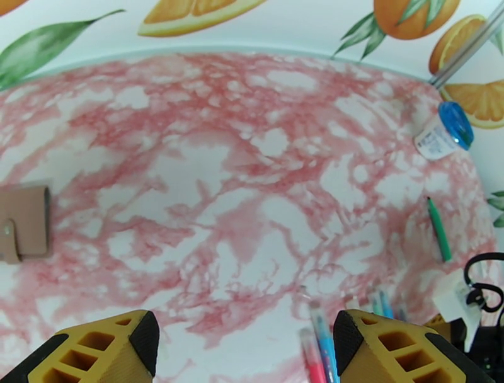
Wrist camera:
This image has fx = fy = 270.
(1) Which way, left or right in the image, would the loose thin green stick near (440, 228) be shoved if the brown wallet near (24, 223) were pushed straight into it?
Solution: Right.
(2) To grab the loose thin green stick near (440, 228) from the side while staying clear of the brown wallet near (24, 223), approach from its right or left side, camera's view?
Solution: Right.
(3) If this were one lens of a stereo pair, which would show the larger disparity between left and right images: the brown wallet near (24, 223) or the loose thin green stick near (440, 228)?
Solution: The brown wallet.
